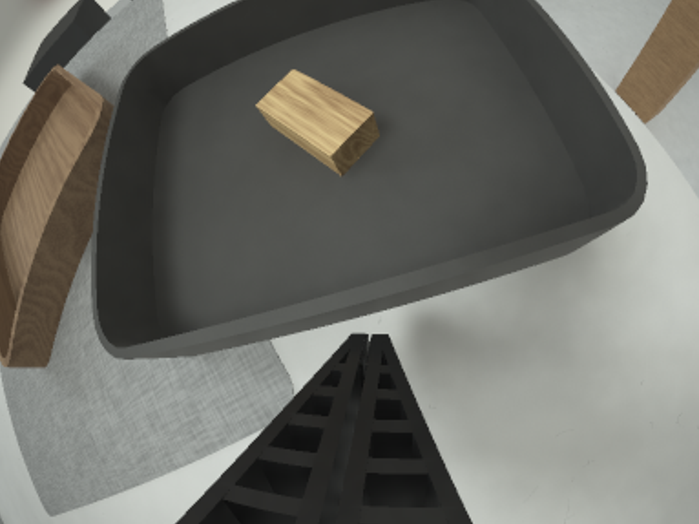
Which way to the block from the tool tip, left or right?

Left.

Exercise: find the lateral displacement from the fingertips to the point at (157, 126).

Left: 151 millimeters.

What distance along the pointing axis separates the jaws from the block?

58 millimeters.

the move, not forward, that aims the claw at the tray at (413, 199)?

Right: 13 millimeters / up: 38 millimeters.

Would you say the tray at (59, 227) is less than 100 millimeters from the gripper's fingertips? Reply YES or NO.

NO.

Determine the left-right offset of the point at (256, 114) from the fingertips.

Left: 71 millimeters.

